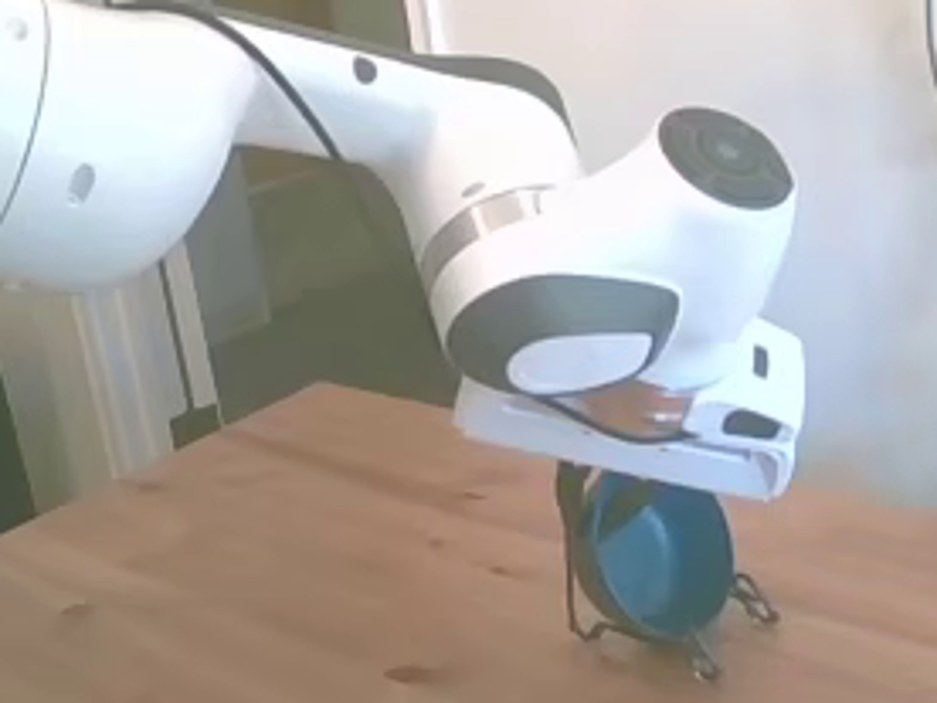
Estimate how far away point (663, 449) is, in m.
0.76
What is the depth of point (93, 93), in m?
0.46
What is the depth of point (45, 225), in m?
0.46
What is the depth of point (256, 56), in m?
0.56
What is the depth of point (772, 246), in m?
0.62
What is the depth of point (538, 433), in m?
0.77
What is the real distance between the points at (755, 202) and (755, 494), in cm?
24.7
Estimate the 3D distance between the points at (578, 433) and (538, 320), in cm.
19.0
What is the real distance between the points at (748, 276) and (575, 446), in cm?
19.5
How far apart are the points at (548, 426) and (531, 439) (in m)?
0.02
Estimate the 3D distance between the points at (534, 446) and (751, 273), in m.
0.21
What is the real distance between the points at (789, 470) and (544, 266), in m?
0.24
